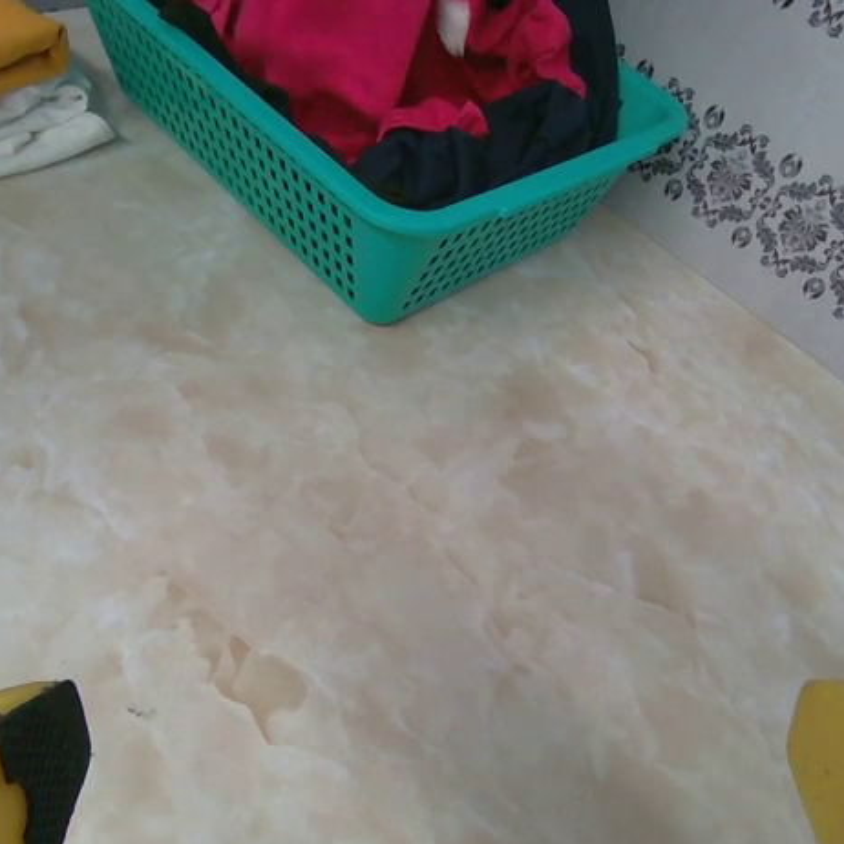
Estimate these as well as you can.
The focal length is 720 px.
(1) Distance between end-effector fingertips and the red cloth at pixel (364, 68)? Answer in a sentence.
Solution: The red cloth at pixel (364, 68) lies roughly 41.2 cm from the fingertips.
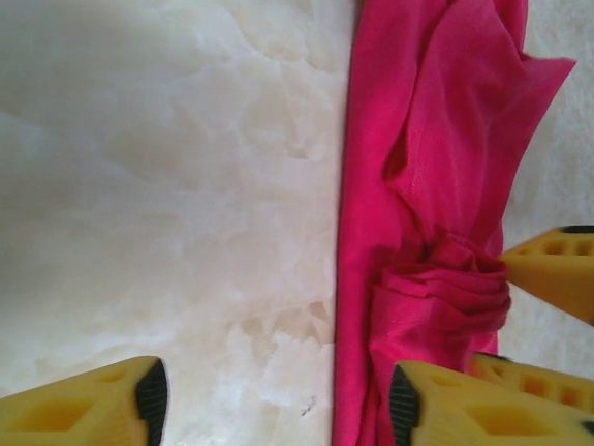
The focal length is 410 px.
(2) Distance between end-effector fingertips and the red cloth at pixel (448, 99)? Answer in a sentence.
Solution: The red cloth at pixel (448, 99) lies roughly 19.1 cm from the fingertips.
